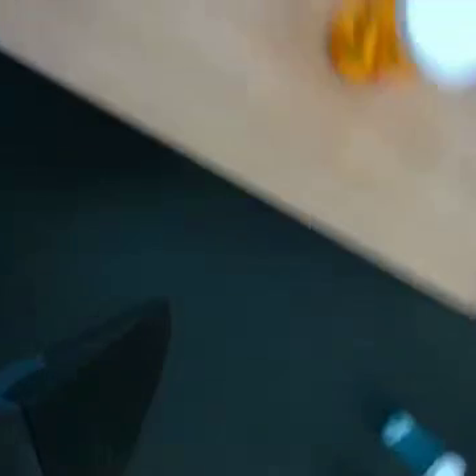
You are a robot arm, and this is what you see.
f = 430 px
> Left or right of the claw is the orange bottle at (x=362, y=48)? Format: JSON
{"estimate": "right"}
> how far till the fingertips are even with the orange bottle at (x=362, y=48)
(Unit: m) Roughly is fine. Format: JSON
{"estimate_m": 0.13}
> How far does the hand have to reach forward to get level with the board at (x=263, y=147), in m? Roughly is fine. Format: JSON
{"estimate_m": 0.12}
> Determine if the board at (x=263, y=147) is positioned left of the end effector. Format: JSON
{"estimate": true}
